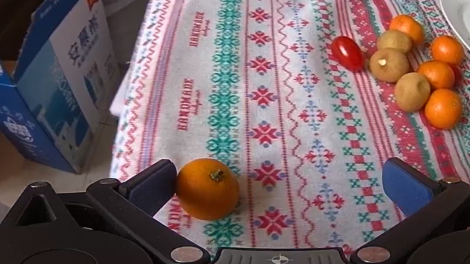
The side of the image the lone orange at x=207, y=188 must move toward to reach the cherry tomato at x=347, y=53 is the right.
The lone orange at x=207, y=188 is the target; the vertical direction the cherry tomato at x=347, y=53 needs to travel in the image is down.
toward the lone orange at x=207, y=188, the camera-relative depth direction for the cherry tomato at x=347, y=53: closer
